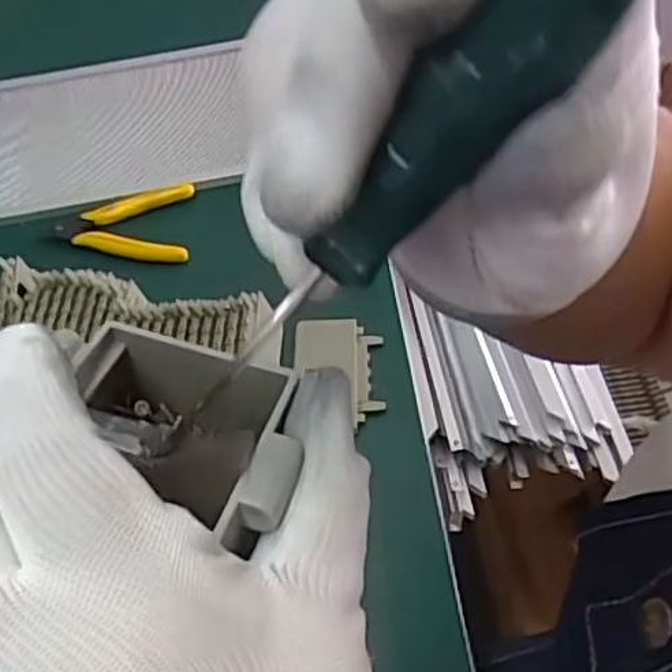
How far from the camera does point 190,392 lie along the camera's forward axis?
21.2cm

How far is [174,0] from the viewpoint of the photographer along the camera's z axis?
1.25m

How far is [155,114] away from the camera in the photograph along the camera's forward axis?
0.79 metres

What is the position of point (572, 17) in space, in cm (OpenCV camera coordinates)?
(3.5, -4.7, 11.3)

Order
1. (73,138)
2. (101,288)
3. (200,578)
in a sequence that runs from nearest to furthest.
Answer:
1. (200,578)
2. (101,288)
3. (73,138)

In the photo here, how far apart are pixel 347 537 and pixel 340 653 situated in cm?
2.3

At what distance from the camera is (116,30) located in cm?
125.4

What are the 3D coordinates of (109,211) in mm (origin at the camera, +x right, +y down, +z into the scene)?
(-178, -98, 604)

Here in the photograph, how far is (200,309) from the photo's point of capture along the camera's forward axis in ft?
1.60

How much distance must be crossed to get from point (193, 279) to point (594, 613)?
0.47 m

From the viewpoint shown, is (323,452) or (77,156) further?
(77,156)

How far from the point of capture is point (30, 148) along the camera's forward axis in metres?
0.77

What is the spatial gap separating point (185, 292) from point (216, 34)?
873 mm

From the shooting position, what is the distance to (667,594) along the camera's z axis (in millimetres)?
229

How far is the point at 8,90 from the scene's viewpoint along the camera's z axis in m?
0.73

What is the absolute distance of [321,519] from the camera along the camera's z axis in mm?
172

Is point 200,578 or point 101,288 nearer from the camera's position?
point 200,578

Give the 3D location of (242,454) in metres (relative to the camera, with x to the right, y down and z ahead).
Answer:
(-0.021, 0.026, 0.175)

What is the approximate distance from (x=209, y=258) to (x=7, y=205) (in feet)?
0.94

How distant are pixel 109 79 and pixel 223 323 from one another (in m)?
0.39

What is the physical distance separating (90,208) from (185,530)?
1.688ft

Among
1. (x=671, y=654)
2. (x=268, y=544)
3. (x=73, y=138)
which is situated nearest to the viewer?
(x=268, y=544)

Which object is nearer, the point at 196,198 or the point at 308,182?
the point at 308,182
